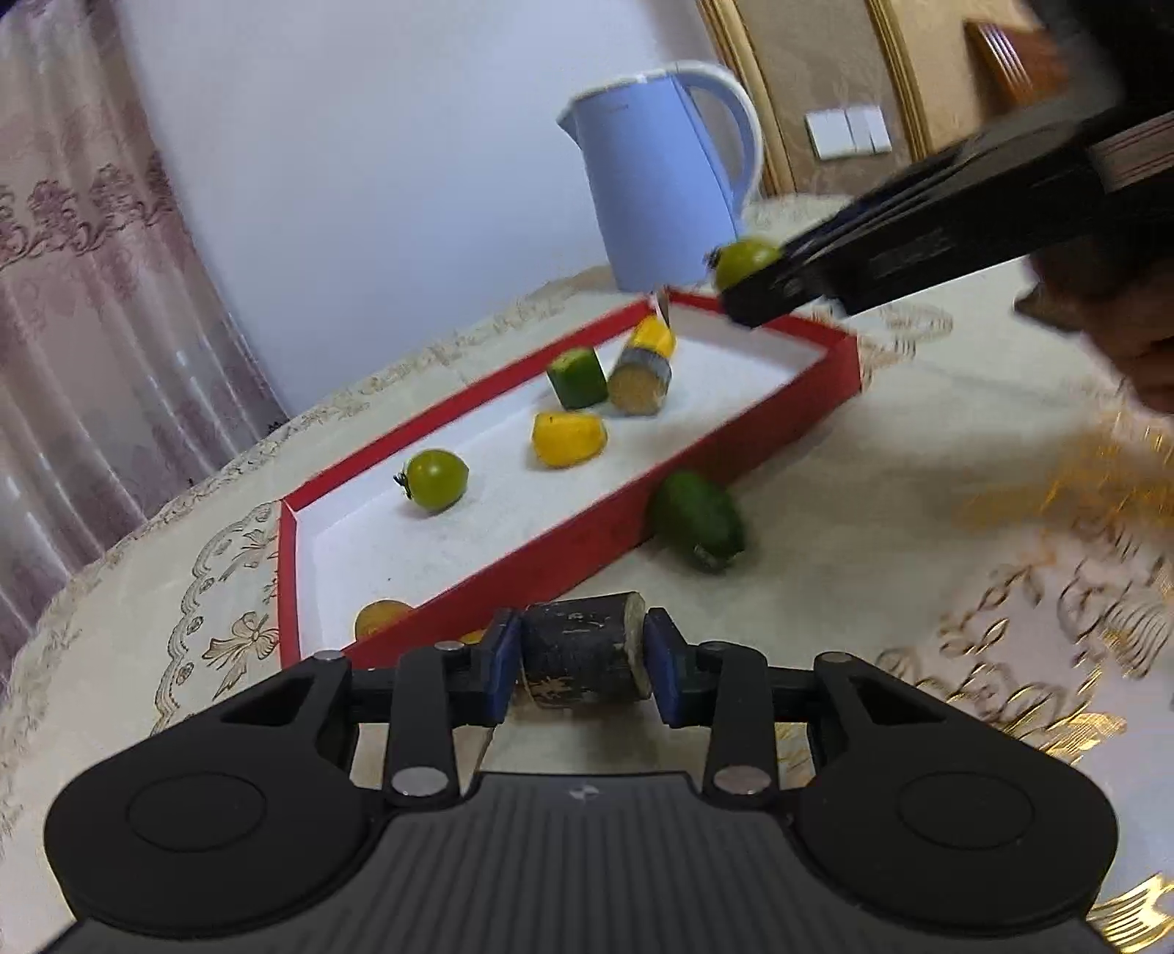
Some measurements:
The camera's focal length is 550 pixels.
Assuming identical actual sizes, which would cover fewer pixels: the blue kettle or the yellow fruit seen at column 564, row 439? the blue kettle
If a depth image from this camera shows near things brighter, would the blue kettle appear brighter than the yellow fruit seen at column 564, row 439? no
